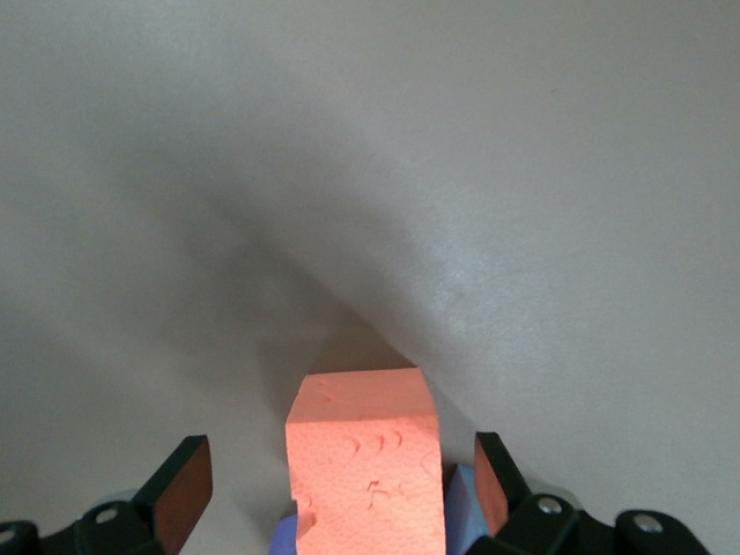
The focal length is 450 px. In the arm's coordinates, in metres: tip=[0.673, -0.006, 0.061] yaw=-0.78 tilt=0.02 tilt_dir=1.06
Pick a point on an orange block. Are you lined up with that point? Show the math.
Orange block: at (364, 451)
Spot straight below the gripper: (344, 436)
Gap right in the image ≈ 0.008 m
Gap up in the image ≈ -0.006 m
Image right, in the arm's axes = (cos(yaw), sin(yaw)) = (cos(-0.78), sin(-0.78)) = (0.711, -0.703)
Image up, in the arm's axes = (-sin(yaw), cos(yaw)) = (0.703, 0.711)
Move = gap right × image right + gap up × image up = 0.008 × (0.711, -0.703) + (-0.006) × (0.703, 0.711) = (0.001, -0.010) m
Goal = tip + move = (0.673, -0.006) + (0.001, -0.010) = (0.674, -0.016) m
Distance to move = √(0.001² + (-0.010)²) = 0.010 m
Lined up (within 0.02 m)? 0.010 < 0.02, so yes
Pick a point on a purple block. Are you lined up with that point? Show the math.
Purple block: at (465, 509)
Spot straight below the gripper: (344, 436)
Gap right in the image ≈ 0.052 m
Gap up in the image ≈ -0.047 m
Image right, in the arm's axes = (cos(yaw), sin(yaw)) = (cos(-0.78), sin(-0.78)) = (0.711, -0.703)
Image up, in the arm's axes = (-sin(yaw), cos(yaw)) = (0.703, 0.711)
Move = gap right × image right + gap up × image up = 0.052 × (0.711, -0.703) + (-0.047) × (0.703, 0.711) = (0.004, -0.070) m
Goal = tip + move = (0.673, -0.006) + (0.004, -0.070) = (0.677, -0.076) m
Distance to move = √(0.004² + (-0.070)²) = 0.070 m
Lined up (within 0.02 m)? 0.070 ≥ 0.02, so no
